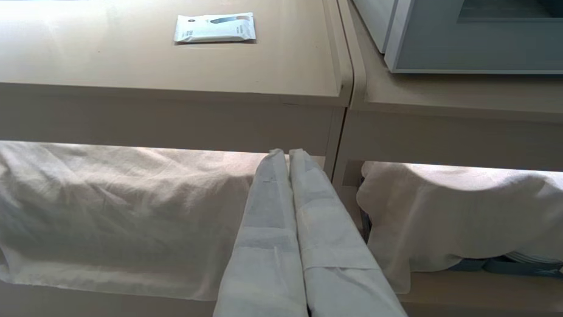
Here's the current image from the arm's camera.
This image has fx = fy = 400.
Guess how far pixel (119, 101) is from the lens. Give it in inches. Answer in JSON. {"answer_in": 20.0}
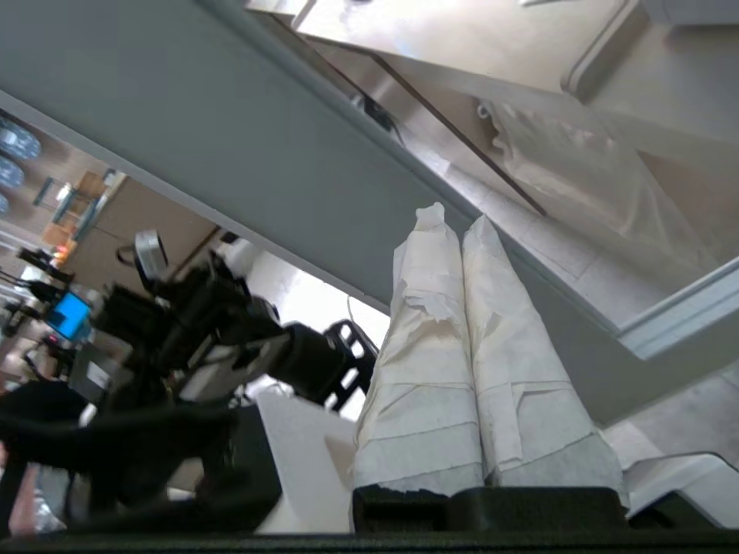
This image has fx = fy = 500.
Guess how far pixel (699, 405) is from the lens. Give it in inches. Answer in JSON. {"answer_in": 44.6}
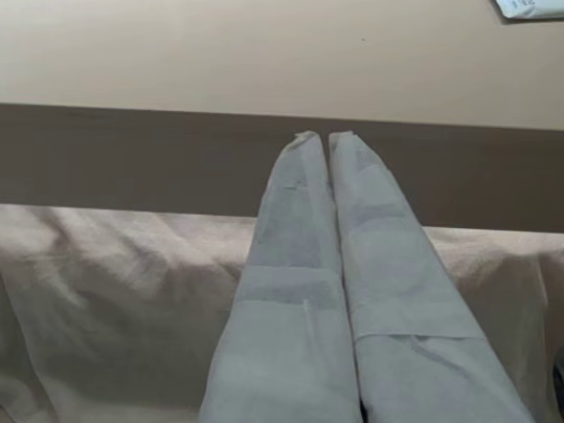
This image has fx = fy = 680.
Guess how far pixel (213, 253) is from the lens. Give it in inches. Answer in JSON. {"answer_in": 30.1}
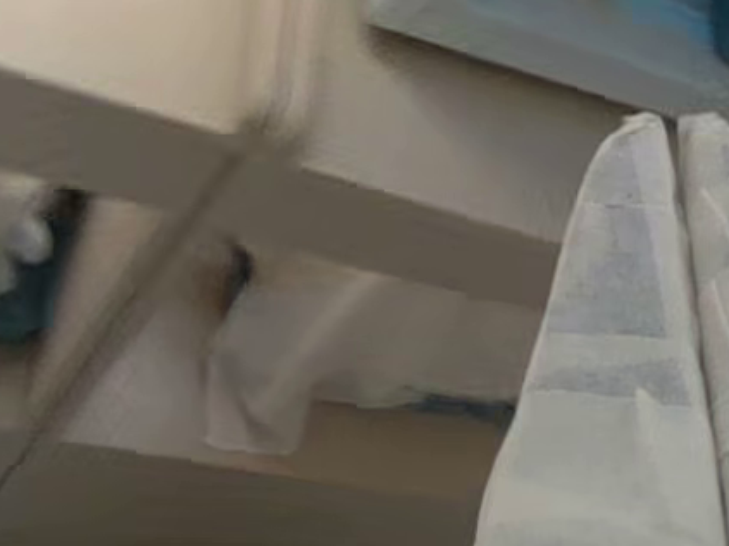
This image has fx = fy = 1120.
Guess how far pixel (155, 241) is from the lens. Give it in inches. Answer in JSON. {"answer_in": 27.9}
